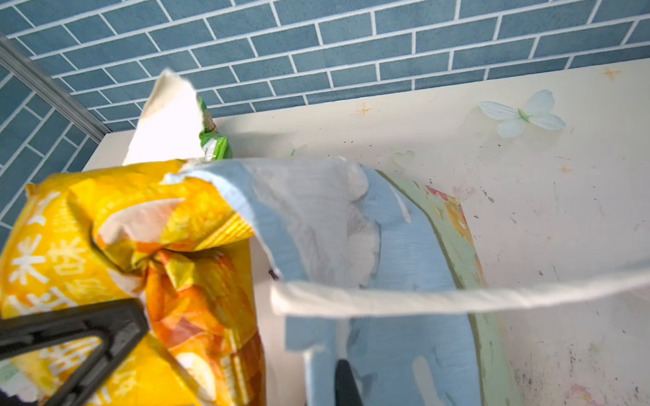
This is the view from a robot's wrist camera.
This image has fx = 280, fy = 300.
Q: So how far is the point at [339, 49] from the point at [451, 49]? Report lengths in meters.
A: 0.191 m
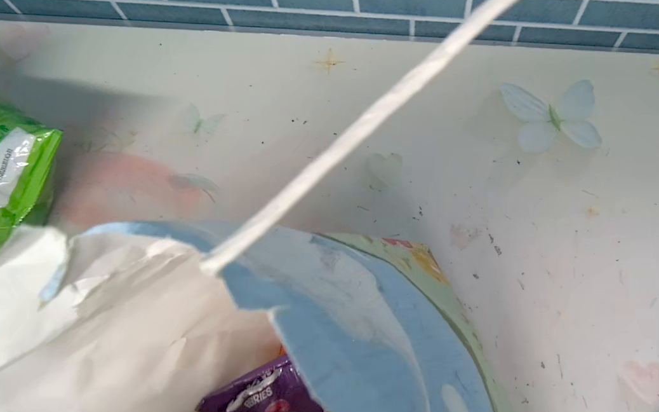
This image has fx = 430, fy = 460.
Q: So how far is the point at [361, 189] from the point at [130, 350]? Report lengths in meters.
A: 0.260 m
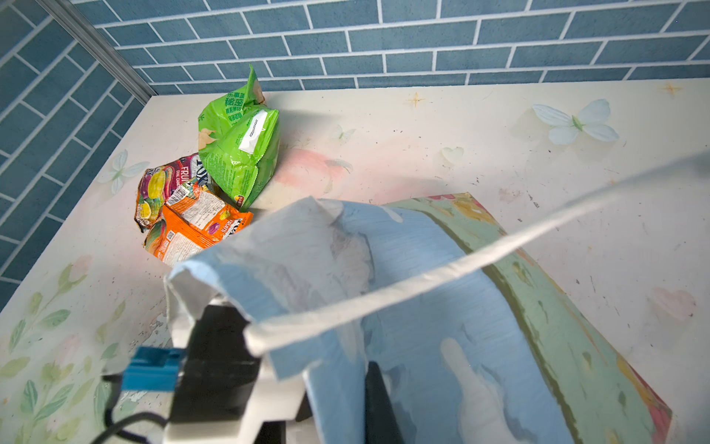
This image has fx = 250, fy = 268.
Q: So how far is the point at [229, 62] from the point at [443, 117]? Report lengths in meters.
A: 0.463 m
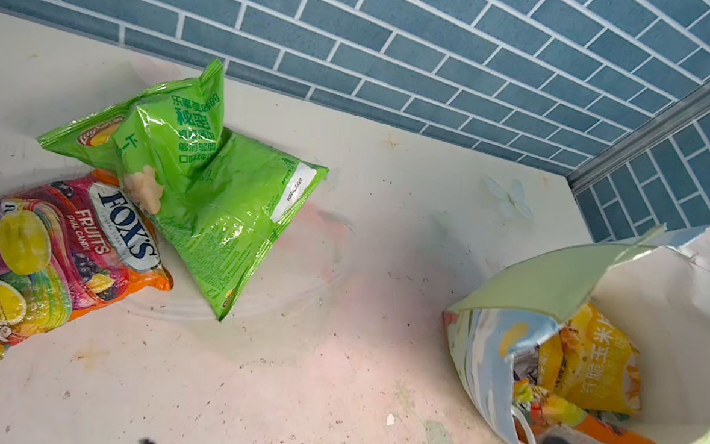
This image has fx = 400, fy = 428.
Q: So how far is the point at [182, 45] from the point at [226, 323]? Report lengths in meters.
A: 0.330 m
